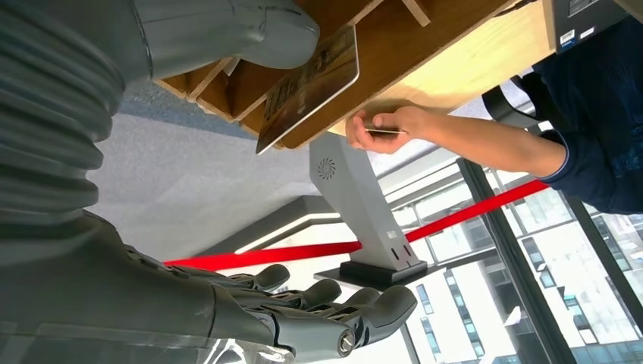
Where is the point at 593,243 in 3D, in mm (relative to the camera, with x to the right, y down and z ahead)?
(2402, 507, 2845)

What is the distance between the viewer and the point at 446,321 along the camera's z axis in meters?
3.740

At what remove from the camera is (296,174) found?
2.837 meters

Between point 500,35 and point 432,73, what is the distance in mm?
86

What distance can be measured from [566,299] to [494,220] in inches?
37.04

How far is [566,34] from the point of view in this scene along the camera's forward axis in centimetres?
41.8

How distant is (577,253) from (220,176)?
3.276 meters

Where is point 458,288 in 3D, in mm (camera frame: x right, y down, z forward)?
(1565, 1162, 3690)

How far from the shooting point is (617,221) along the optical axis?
9.310 ft

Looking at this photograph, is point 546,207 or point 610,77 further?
point 546,207

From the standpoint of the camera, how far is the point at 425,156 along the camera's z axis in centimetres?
359.6

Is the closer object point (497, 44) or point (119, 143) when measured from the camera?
point (497, 44)

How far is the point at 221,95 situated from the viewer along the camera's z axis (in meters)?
0.174

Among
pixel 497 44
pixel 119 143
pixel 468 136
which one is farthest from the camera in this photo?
pixel 119 143

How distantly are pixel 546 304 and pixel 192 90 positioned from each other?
3.714m

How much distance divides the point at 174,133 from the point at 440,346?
365.3 centimetres

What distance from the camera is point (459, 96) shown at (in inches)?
20.70

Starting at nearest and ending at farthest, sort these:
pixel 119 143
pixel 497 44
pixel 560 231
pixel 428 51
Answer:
pixel 428 51 → pixel 497 44 → pixel 119 143 → pixel 560 231

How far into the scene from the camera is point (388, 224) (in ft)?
4.261

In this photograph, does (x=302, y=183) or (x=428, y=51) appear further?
(x=302, y=183)

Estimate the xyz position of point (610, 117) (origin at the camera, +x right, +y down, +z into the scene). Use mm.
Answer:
(569, -134, 634)

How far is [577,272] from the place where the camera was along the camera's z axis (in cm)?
300.5

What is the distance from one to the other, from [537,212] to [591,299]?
2.843 ft
